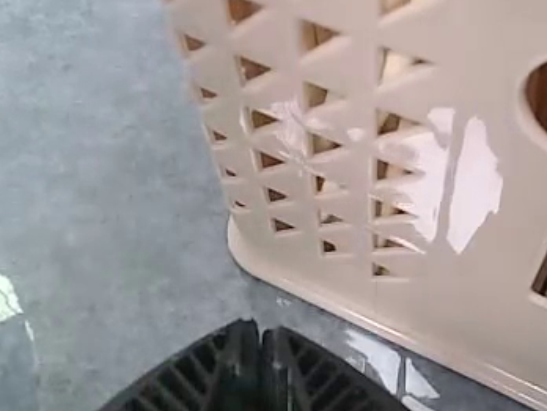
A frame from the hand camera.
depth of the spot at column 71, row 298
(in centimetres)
23.0 cm.
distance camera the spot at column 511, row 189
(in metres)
0.128 m.
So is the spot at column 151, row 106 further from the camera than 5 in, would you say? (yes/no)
Yes.
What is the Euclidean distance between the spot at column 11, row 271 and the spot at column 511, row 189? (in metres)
0.171 m.
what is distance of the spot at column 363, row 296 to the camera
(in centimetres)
20.3 cm.
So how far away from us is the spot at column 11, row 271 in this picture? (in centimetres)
23.7 cm.
